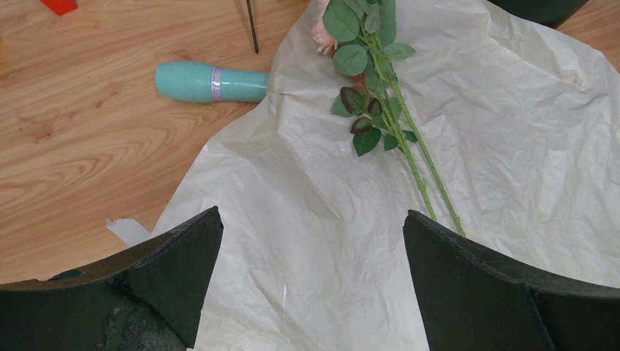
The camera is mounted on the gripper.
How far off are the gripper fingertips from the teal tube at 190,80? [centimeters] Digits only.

25.7

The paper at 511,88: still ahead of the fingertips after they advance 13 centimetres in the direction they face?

yes

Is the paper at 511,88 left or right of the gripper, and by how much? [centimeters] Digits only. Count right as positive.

23.9

